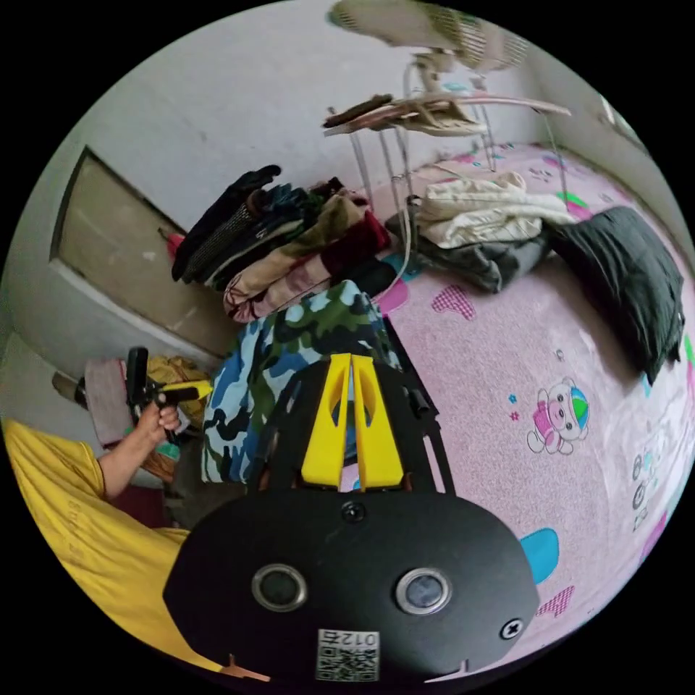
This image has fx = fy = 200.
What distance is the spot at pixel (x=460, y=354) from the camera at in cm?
32.5 cm.
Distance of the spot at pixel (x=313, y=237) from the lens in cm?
46.9 cm.
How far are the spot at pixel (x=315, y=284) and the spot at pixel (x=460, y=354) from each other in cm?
43.0 cm.
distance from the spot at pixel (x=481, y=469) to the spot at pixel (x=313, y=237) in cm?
59.4 cm.
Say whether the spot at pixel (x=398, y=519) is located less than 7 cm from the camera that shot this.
Yes.
